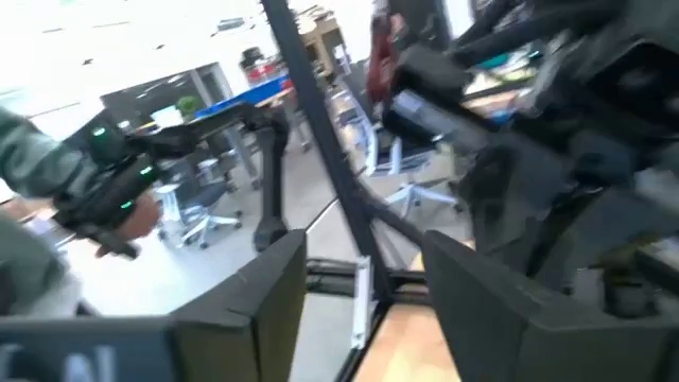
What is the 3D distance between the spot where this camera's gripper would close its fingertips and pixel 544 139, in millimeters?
90

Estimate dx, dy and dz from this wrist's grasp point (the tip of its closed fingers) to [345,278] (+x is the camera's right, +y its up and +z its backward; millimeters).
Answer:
(9, -177, -649)

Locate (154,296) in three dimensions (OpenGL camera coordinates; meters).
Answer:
(-1.569, -0.920, -2.945)

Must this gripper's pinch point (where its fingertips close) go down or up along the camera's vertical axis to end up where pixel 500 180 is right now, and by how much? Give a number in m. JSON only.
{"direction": "up", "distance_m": 0.022}

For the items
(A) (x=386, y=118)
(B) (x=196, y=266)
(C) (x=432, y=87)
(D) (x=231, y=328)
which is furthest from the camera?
(B) (x=196, y=266)

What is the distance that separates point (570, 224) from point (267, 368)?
5.12 inches

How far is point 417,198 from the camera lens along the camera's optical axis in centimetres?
259.1

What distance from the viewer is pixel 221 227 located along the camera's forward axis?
12.830 ft

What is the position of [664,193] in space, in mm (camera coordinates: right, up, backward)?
(131, -2, -136)

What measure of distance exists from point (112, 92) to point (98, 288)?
247.6cm

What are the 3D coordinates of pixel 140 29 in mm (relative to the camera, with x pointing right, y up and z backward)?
(-2592, 2126, -4510)

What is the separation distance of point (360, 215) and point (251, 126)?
0.349m

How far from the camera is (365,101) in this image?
1.918 meters

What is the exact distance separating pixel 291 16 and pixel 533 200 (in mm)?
400

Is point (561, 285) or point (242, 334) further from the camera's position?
point (561, 285)

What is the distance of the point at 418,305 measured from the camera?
62.7 cm

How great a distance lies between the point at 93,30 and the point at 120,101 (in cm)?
90.4

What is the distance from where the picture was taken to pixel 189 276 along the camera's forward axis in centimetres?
305.5

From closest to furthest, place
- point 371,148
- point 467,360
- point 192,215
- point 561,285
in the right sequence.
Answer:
point 467,360, point 561,285, point 371,148, point 192,215

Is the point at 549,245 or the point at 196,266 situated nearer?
the point at 549,245

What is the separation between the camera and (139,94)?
454.0 cm

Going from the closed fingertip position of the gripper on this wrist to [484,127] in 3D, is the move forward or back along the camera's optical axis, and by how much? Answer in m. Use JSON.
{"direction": "forward", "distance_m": 0.053}

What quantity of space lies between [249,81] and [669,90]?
5.144m

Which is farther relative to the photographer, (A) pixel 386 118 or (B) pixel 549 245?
(A) pixel 386 118

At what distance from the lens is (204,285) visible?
280.2cm

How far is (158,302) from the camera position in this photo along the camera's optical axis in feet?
9.188

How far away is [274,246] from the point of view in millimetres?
91
